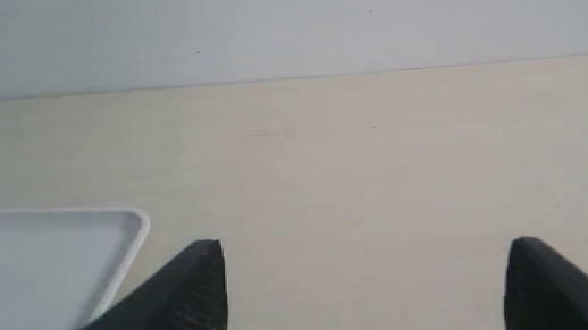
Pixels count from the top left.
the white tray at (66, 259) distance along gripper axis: 259 millimeters
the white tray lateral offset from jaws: left by 217 millimeters
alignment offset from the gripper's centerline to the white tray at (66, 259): left by 217 millimeters, down by 166 millimeters
